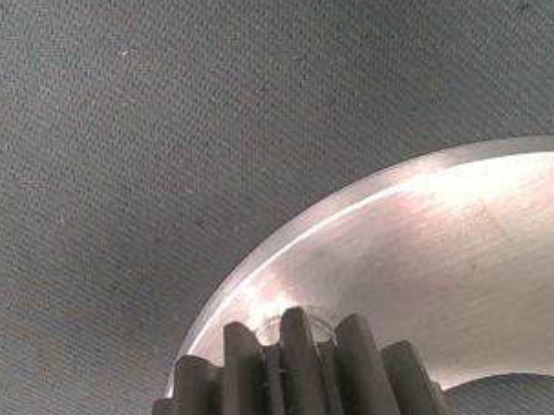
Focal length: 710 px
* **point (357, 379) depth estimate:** 8.2 cm
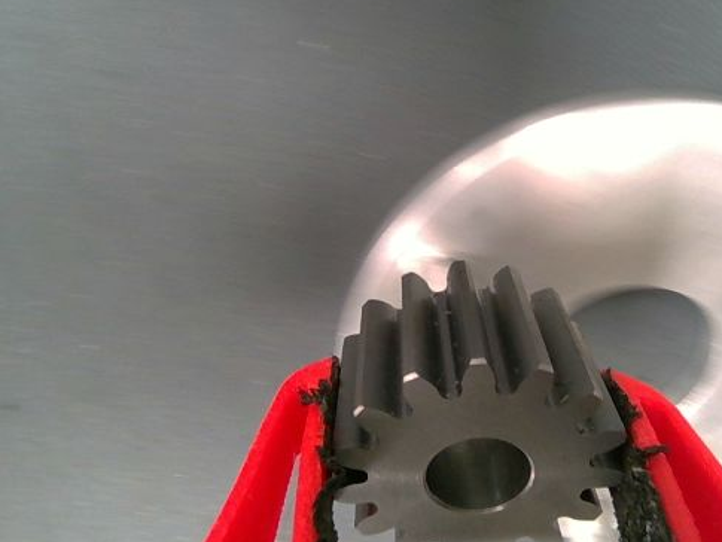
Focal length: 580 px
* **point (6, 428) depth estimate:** 16.3 cm
